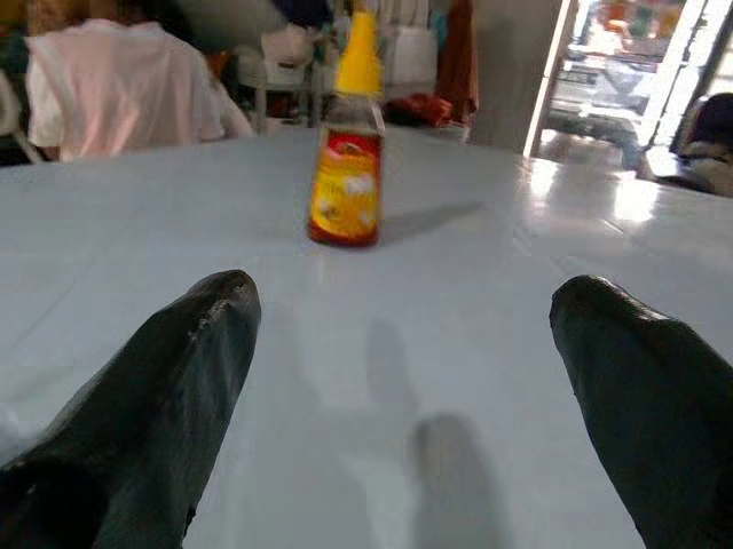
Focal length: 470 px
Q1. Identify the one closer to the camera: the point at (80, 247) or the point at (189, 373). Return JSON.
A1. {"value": "point at (189, 373)"}

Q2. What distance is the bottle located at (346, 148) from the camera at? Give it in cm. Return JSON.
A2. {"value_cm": 33.0}

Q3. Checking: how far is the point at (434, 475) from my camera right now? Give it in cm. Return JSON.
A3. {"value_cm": 17.1}

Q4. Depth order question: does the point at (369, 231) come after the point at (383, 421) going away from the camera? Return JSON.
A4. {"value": true}

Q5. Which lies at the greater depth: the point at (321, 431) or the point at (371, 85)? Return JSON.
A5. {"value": "point at (371, 85)"}

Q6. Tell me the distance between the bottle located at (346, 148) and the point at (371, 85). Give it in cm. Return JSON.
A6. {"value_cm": 4.6}

